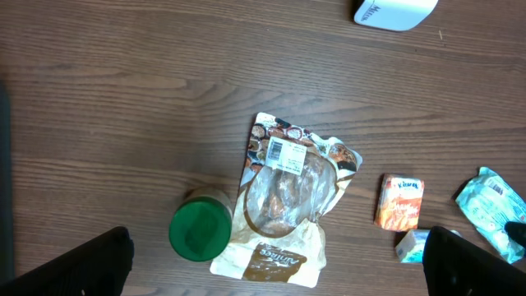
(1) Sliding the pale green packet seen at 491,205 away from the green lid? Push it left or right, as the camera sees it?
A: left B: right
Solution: B
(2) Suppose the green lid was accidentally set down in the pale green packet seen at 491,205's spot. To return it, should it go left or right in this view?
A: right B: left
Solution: B
